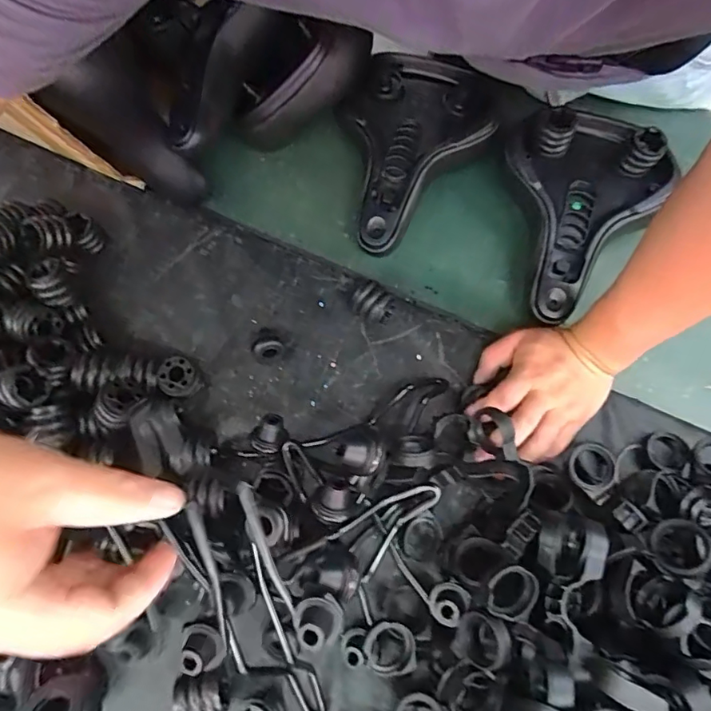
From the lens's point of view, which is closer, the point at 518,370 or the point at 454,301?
the point at 518,370

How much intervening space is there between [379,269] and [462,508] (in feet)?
0.896

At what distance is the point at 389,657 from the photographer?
0.444m

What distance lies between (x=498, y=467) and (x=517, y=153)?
328 millimetres

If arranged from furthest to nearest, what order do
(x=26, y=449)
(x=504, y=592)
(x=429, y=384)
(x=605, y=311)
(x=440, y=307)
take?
(x=440, y=307)
(x=429, y=384)
(x=605, y=311)
(x=504, y=592)
(x=26, y=449)

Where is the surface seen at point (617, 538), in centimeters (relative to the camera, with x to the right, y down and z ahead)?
(20.5, 14.3, 40.3)

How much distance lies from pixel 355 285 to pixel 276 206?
14.1 cm

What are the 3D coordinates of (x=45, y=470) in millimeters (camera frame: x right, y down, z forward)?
(-130, 48, 215)

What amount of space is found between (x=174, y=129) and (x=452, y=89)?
1.027ft

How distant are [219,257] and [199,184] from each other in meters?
0.086

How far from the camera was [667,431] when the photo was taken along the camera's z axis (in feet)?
1.639

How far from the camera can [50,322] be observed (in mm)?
478

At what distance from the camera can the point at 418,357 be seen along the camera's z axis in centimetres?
53.1

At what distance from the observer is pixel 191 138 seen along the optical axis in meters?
0.495

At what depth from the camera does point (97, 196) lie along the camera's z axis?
58.9 centimetres

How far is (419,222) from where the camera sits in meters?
0.599

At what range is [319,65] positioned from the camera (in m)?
0.500

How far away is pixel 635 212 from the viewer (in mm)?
528

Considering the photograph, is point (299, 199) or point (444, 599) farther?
point (299, 199)

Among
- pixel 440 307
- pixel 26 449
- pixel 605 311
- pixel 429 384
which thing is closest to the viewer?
pixel 26 449

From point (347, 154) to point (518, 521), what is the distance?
45.0 cm

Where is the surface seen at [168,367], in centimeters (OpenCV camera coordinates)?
(-17.7, 1.2, 48.8)

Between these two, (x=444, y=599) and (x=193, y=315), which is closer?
(x=444, y=599)
